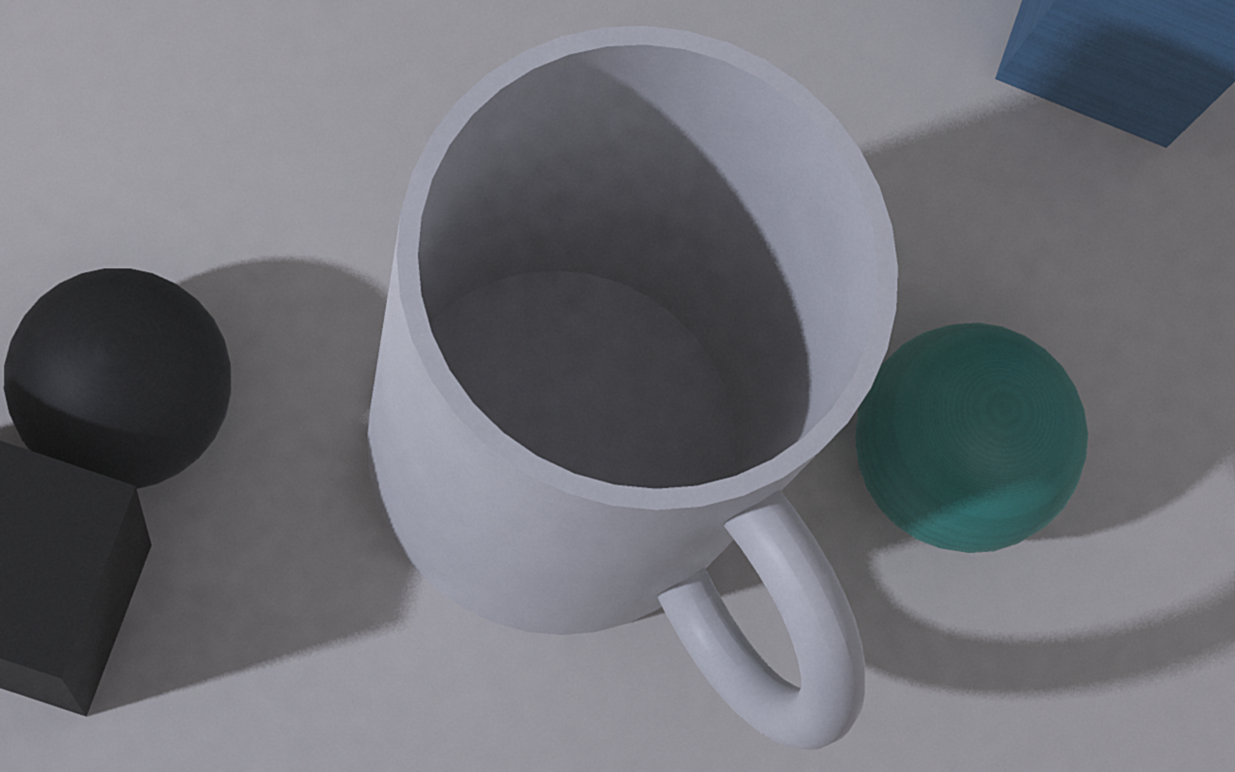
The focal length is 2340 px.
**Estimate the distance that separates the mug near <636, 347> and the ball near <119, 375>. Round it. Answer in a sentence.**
The vector from the mug near <636, 347> to the ball near <119, 375> has a length of 4 inches.

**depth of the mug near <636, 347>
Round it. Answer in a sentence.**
The camera is separated from the mug near <636, 347> by 18 inches.

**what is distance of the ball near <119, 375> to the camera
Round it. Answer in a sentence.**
From the lens, the ball near <119, 375> is about 16 inches away.

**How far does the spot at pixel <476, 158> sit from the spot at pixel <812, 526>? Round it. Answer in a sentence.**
The 3D distance between the spot at pixel <812, 526> and the spot at pixel <476, 158> comes to 5 inches.

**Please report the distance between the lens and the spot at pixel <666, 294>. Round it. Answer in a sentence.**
In this image, the depth of the spot at pixel <666, 294> is roughly 18 inches.

